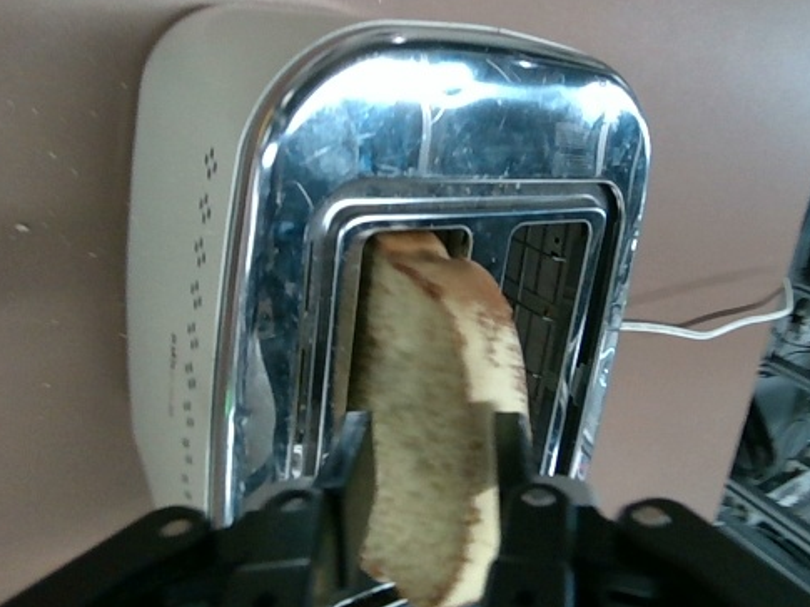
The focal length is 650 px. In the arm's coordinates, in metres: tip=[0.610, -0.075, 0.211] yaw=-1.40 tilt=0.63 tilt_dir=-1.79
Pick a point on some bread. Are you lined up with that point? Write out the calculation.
Bread: at (435, 427)
Where the gripper would land if lowered vertically: (396, 407)
Gap right in the picture: about 0.007 m
Gap up in the picture: about -0.003 m
Picture right, in the arm's axes = (cos(yaw), sin(yaw)) = (cos(-1.40), sin(-1.40)) = (0.170, -0.985)
Picture up, in the arm's axes = (-sin(yaw), cos(yaw)) = (0.985, 0.170)
Move = gap right * picture right + gap up * picture up = 0.007 * (0.170, -0.985) + (-0.003) * (0.985, 0.170) = (-0.002, -0.007) m
Target = tip + move = (0.610, -0.075) + (-0.002, -0.007) = (0.608, -0.082) m
Length of the move = sqrt((-0.002)^2 + (-0.007)^2) = 0.007 m
Lined up (within 0.02 m)? 0.007 < 0.02, so yes
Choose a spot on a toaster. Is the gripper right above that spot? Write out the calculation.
Toaster: at (189, 311)
Where the gripper would land if lowered vertically: (396, 407)
Gap right in the picture: about -0.041 m
Gap up in the picture: about 0.018 m
Picture right, in the arm's axes = (cos(yaw), sin(yaw)) = (cos(-1.40), sin(-1.40)) = (0.170, -0.985)
Picture up, in the arm's axes = (-sin(yaw), cos(yaw)) = (0.985, 0.170)
Move = gap right * picture right + gap up * picture up = -0.041 * (0.170, -0.985) + 0.018 * (0.985, 0.170) = (0.011, 0.043) m
Target = tip + move = (0.610, -0.075) + (0.011, 0.043) = (0.621, -0.032) m
Length of the move = sqrt(0.011^2 + 0.043^2) = 0.044 m
Lined up (within 0.02 m)? 0.044 >= 0.02, so no
